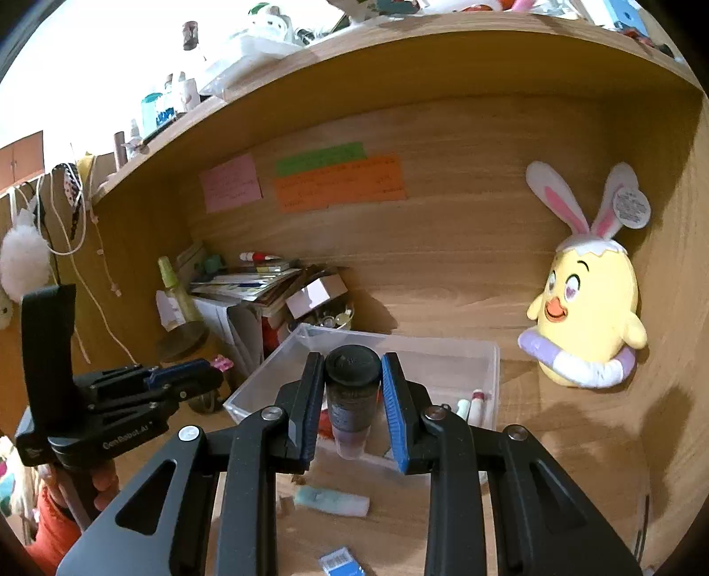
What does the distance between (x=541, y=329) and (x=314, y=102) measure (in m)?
0.356

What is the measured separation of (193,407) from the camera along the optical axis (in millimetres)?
339

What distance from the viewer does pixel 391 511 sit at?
19.4cm

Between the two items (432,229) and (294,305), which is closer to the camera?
(432,229)

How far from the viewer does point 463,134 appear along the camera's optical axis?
28.8cm

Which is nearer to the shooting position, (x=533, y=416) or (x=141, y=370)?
(x=141, y=370)

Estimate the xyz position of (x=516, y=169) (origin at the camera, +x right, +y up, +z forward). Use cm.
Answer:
(21.8, 16.4, 28.2)

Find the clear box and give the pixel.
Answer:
(490, 368)

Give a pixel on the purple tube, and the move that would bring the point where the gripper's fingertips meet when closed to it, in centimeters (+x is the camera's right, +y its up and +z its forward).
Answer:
(352,408), offset (0.0, -1.6, -1.0)

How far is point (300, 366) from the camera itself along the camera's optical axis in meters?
0.365

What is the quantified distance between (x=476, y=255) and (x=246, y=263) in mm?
407

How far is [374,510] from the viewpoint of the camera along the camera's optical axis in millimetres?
198

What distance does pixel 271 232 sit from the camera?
1.519ft

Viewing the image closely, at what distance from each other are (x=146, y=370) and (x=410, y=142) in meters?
0.393

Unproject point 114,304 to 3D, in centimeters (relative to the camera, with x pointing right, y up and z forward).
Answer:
(-42.4, -1.9, 35.8)

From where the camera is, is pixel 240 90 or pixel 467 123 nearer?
pixel 240 90

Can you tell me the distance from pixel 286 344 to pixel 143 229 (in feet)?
1.268

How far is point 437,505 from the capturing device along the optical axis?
1.78 inches

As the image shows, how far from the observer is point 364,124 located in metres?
0.325
